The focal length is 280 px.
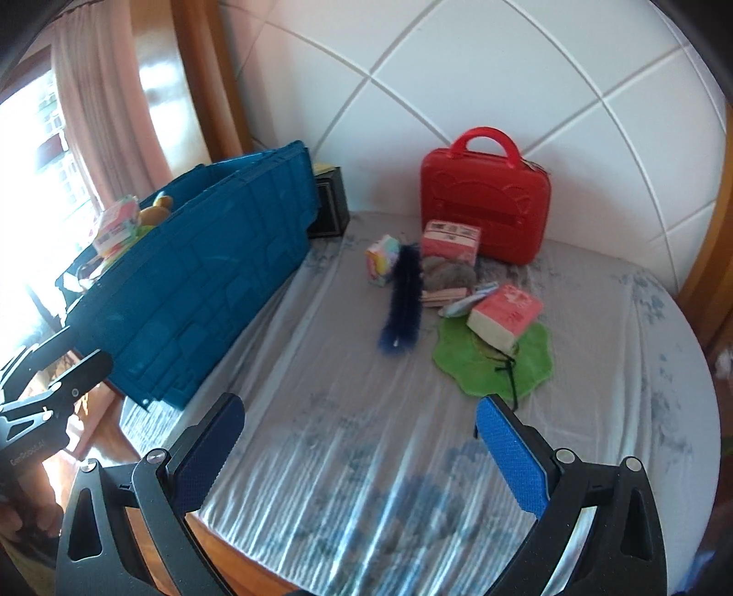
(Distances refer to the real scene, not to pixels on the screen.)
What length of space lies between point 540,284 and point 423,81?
0.551m

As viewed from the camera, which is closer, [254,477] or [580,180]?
[254,477]

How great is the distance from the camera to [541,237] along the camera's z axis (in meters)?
0.501

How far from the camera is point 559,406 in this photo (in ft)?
1.109

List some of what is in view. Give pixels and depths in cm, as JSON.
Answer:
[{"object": "red case", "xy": [486, 202], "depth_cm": 50.5}]

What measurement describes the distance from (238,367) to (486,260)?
57.8cm

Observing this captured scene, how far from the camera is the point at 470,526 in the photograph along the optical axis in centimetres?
25.6

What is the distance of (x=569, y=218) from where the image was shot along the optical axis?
0.570 m

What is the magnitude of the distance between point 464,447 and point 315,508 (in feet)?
0.713

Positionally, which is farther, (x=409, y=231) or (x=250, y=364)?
(x=409, y=231)

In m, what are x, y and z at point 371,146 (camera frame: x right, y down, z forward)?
(0.031, -0.459, 0.691)

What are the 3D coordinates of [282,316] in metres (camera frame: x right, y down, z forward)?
(-0.158, 0.010, 0.564)

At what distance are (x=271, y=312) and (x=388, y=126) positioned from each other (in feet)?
1.833

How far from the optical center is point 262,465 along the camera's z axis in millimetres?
358

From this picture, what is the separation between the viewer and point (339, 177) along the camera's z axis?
2.356 feet

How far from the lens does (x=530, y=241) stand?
1.652ft

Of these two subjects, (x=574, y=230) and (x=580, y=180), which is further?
(x=574, y=230)

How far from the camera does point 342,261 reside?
67.8cm
